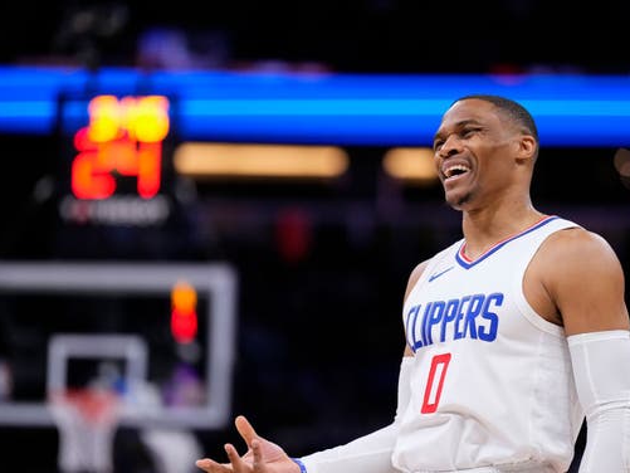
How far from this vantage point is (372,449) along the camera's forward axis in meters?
6.42

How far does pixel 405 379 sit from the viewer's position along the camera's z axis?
6431 mm

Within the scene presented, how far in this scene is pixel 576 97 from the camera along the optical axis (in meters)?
19.6

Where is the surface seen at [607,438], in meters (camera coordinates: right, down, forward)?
(0.59, 0.41, 5.41)

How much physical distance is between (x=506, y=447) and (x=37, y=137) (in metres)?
19.0

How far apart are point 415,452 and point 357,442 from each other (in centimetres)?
56

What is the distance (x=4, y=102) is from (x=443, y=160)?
14695mm

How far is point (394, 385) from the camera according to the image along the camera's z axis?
886 inches

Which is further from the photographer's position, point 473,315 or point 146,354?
point 146,354

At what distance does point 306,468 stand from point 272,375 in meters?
16.1

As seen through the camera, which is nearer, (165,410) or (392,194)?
(165,410)

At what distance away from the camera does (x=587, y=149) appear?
23.7 metres

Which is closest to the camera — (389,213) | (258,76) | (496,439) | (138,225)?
(496,439)

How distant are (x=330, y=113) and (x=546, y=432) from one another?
15.1 m

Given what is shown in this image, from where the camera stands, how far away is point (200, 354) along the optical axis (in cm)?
1862

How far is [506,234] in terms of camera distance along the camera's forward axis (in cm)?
613

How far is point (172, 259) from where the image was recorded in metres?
17.7

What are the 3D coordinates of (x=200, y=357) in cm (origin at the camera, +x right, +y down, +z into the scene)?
(-79, 84, 1853)

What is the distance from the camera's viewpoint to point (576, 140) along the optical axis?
2074 centimetres

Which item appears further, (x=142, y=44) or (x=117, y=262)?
(x=142, y=44)

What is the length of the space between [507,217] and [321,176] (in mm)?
18241

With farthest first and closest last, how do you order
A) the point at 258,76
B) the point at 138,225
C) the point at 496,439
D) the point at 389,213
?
the point at 389,213, the point at 258,76, the point at 138,225, the point at 496,439

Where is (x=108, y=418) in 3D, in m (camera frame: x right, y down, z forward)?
(-1.39, 1.22, 18.10)
